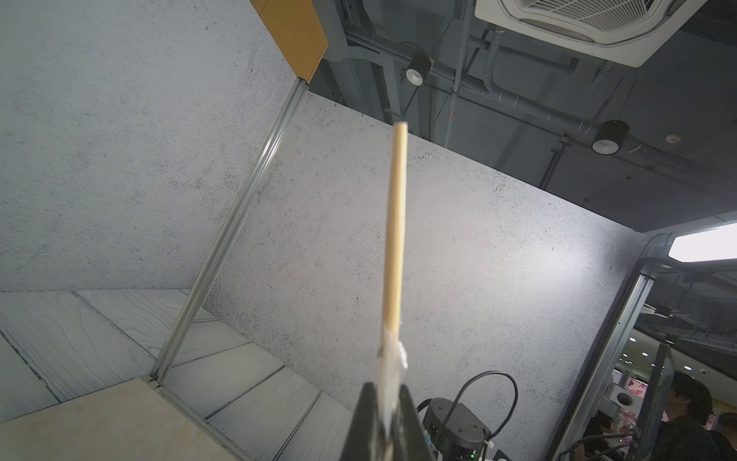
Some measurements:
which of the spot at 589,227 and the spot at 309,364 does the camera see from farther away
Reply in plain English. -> The spot at 309,364 is deeper.
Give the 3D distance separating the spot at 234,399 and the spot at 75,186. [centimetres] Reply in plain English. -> Roughly 58.4cm.
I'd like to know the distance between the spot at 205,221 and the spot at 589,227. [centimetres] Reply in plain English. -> approx 100.5cm
